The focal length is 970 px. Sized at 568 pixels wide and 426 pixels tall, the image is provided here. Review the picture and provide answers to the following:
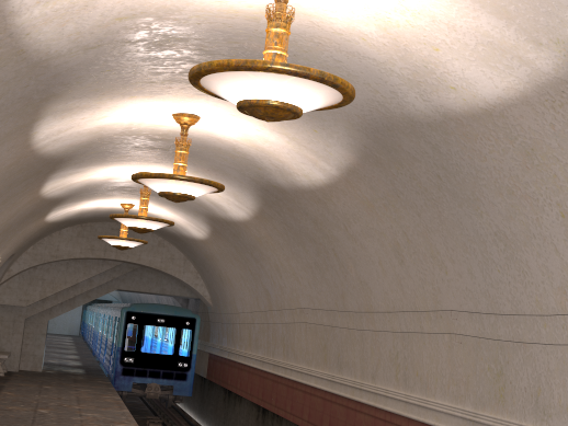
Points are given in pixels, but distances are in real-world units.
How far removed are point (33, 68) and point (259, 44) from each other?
171 centimetres

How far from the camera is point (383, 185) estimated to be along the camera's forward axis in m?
9.67

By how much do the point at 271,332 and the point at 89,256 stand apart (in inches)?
306

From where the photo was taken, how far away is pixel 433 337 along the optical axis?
402 inches

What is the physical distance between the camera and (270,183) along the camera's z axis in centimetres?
1275

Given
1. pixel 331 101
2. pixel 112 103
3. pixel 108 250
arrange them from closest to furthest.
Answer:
1. pixel 331 101
2. pixel 112 103
3. pixel 108 250

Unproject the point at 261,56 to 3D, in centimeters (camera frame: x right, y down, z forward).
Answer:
(-18, -127, 794)

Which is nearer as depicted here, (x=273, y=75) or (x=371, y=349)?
(x=273, y=75)

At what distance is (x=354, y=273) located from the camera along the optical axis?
40.5ft

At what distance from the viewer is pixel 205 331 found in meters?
26.8

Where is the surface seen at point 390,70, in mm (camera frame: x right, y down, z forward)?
(800, -1065, 7250)

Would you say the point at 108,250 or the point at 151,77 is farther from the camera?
the point at 108,250

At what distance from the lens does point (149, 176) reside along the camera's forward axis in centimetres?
1013

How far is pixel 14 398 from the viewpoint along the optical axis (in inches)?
730

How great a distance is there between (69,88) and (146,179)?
6.50 ft

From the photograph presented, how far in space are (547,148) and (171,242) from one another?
1859 cm

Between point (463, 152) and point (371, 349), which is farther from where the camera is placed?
point (371, 349)

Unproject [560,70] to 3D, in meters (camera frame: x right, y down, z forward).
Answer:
(1.66, -0.85, 5.77)

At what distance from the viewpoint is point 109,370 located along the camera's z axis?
1124 inches

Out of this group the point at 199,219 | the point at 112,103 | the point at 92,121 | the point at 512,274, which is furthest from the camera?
the point at 199,219

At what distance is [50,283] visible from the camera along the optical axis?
24995 millimetres

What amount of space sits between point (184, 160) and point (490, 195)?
390 centimetres

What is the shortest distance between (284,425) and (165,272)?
864 cm
